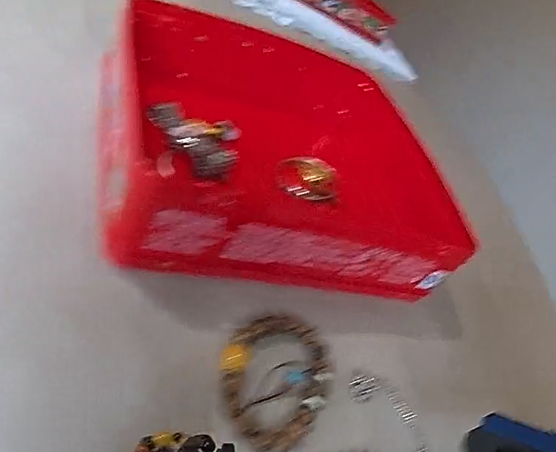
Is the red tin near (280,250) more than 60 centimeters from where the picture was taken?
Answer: Nope
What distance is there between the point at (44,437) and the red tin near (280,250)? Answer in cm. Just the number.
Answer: 15.3
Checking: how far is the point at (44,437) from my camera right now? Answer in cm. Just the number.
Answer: 15.2
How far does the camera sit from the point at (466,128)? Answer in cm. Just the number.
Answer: 145.1
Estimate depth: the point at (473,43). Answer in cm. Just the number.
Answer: 146.0
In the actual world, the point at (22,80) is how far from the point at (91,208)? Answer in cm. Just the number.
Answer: 14.1
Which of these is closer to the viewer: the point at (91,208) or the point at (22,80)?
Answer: point at (91,208)
